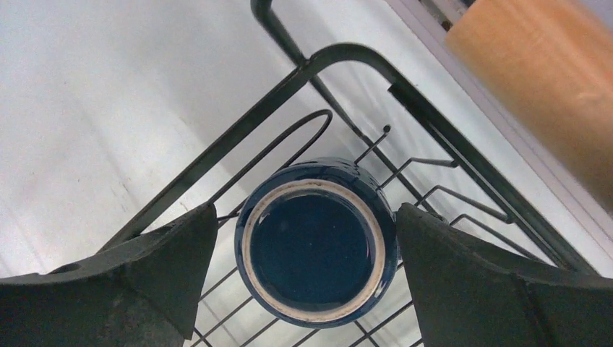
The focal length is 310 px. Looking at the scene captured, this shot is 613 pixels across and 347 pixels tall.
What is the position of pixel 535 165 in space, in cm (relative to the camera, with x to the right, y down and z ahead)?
(16.6, -0.6, 22.7)

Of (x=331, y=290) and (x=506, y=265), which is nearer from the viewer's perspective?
(x=506, y=265)

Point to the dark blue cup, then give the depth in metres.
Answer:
(312, 249), 0.137 metres

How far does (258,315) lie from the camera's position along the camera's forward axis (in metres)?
0.270

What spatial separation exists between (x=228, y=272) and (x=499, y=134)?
24.8cm

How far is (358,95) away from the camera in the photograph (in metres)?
0.248

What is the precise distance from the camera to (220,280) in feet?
0.907

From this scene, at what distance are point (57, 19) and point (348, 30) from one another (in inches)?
11.17

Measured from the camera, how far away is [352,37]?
0.247m

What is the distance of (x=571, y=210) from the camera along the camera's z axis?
8.79 inches

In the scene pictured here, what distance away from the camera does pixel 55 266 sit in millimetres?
318

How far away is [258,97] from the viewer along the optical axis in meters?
0.264

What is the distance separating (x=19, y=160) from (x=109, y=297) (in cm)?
36.1

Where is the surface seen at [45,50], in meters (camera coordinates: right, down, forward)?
(-0.260, -0.122, 0.305)

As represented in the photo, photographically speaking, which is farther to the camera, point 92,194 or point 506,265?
point 92,194

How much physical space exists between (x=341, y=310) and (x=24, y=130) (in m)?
0.369

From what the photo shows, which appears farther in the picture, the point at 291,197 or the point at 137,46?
the point at 137,46

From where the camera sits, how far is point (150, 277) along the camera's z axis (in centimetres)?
8.6
